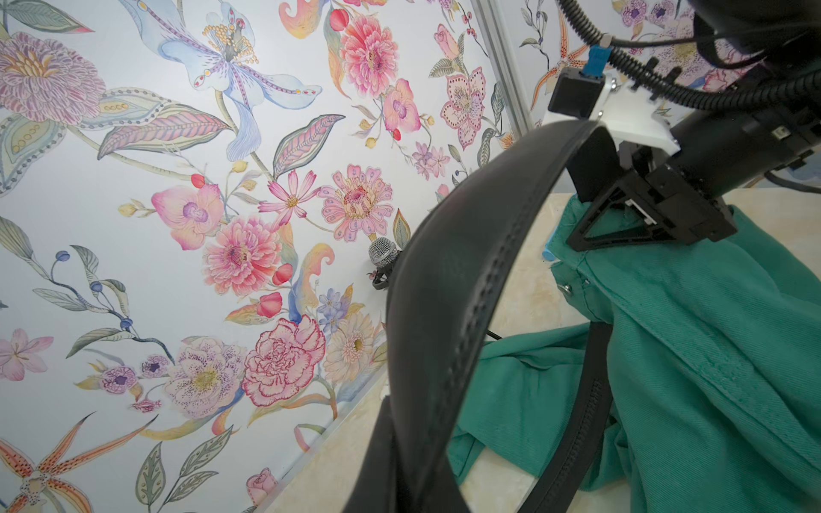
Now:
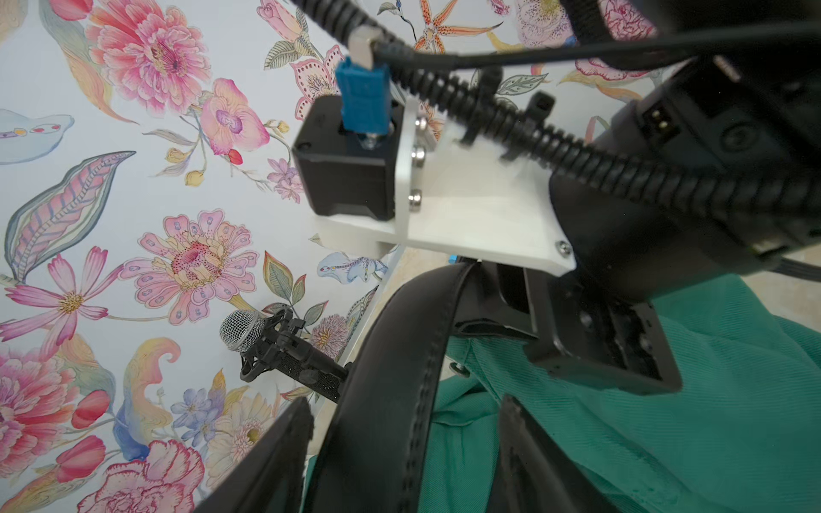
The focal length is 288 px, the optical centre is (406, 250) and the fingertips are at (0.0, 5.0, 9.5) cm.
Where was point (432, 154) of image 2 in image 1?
[620, 94]
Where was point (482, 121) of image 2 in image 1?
[643, 79]
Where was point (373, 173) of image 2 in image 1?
[593, 87]
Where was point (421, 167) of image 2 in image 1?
[614, 98]
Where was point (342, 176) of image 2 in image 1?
[578, 88]
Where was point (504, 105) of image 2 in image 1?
[656, 73]
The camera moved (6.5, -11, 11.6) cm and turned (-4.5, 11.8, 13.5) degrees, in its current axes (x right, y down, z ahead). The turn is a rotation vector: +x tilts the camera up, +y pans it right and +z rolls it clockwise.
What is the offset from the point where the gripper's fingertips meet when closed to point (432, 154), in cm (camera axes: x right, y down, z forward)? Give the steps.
Match in image 1: (620, 94)
Lens distortion: small, but non-square pixels can throw off triangulation
Depth by eye ≈ 9.2 cm
Right of the camera ≈ 0.9 cm
Down from the camera ≈ -2.9 cm
From the fingertips = (right, down, depth) - fingertips = (0.9, -2.9, 9.2) - (0.0, 5.0, 9.5) = (0.9, -7.9, -0.3) cm
Is that point where the fingertips would close? no
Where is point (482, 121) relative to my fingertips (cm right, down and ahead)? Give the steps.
Match in image 1: (643, 79)
Lens distortion: small, but non-square pixels can throw off triangulation
Depth by eye ≈ 7.7 cm
Right of the camera ≈ 2.0 cm
Down from the camera ≈ -3.2 cm
From the fingertips = (right, down, depth) - fingertips = (2.0, -3.2, 7.7) - (0.0, 5.0, 9.5) = (2.0, -8.2, -1.8) cm
Is that point where the fingertips would close? no
